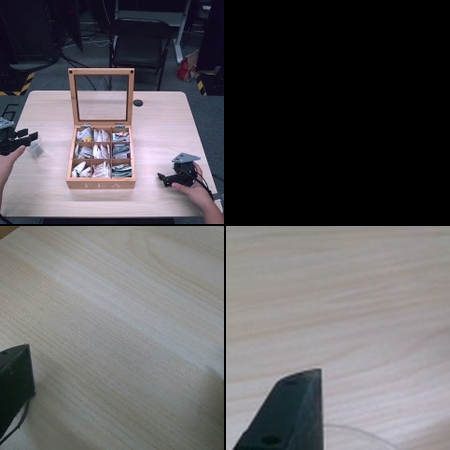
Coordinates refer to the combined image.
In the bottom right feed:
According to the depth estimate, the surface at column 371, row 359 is 305 mm from the camera.
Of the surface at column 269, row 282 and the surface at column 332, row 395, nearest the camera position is the surface at column 332, row 395.
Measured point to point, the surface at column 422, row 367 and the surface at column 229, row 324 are 139 mm apart.
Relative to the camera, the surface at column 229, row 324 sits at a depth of 320 mm.
